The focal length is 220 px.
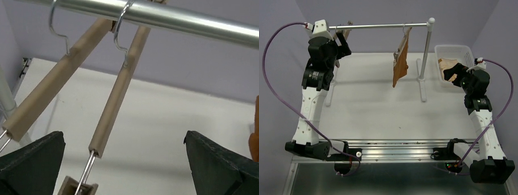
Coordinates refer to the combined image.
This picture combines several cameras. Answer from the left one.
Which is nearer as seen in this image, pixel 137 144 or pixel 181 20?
pixel 181 20

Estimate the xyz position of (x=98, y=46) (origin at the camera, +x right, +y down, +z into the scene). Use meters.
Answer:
(-0.088, -0.141, 0.631)

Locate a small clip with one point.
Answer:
[78, 192]

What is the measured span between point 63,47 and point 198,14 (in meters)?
0.532

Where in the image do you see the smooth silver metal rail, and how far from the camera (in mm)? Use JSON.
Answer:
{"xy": [205, 19], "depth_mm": 187}

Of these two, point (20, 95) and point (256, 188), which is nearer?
point (256, 188)

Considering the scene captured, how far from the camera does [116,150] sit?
582 millimetres

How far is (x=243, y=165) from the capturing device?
83mm

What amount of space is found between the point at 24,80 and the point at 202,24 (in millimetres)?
584

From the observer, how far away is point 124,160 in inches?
22.46

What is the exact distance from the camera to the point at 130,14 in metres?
0.185

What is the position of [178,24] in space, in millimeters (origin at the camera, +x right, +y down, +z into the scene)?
(41, -61, 188)

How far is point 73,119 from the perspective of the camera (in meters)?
0.607

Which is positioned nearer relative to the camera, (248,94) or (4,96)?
(4,96)

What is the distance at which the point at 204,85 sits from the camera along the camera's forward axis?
70.8cm

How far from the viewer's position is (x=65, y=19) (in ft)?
1.877

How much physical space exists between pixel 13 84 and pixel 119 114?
0.318 metres

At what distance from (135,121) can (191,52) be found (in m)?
0.244

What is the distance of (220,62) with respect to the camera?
62.0 cm
